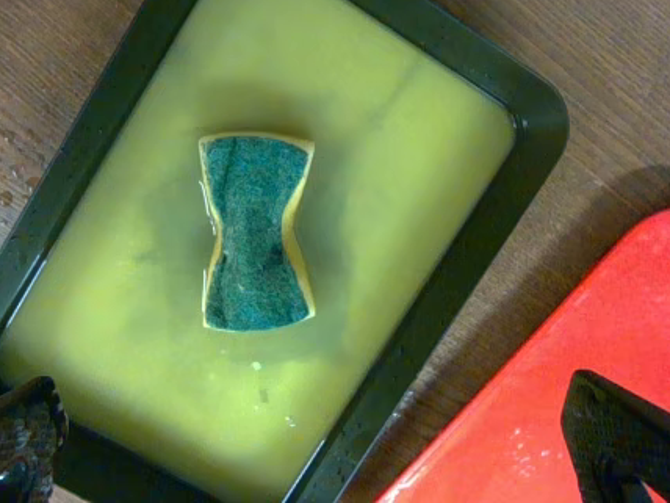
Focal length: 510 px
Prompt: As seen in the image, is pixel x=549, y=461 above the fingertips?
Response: No.

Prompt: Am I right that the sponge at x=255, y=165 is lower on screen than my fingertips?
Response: No.

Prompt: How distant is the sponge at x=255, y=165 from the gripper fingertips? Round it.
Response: 0.15 meters.

